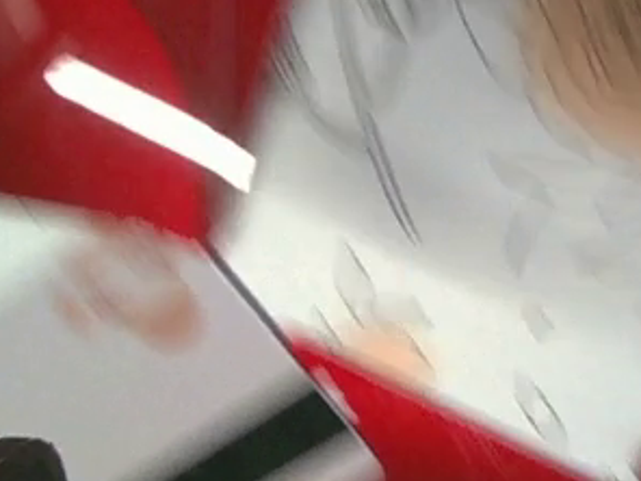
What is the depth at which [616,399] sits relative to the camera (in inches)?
5.18

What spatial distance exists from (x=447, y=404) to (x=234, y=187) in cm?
4.4

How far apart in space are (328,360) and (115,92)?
0.049m

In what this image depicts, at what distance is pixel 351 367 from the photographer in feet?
0.463

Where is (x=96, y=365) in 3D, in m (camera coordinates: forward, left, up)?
(0.153, 0.033, -0.019)

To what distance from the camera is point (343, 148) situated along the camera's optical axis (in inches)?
5.03

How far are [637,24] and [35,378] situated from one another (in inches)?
4.18

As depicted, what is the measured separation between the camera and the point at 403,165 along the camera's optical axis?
127 millimetres

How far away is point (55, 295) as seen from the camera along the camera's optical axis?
0.150 m

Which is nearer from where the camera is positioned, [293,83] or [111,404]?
[293,83]

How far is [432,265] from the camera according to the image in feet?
0.430

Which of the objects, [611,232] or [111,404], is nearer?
[611,232]

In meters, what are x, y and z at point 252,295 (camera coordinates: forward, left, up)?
(0.141, 0.009, -0.008)

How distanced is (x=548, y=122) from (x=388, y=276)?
0.032 m

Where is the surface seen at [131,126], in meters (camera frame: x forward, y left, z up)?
(0.133, 0.025, 0.016)

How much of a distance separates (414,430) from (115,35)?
0.071 m

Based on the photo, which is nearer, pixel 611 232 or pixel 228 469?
pixel 611 232

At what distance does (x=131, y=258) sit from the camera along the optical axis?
5.63 inches

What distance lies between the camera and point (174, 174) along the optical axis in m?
0.135

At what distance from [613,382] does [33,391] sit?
9.0 centimetres

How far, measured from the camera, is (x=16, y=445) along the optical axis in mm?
98
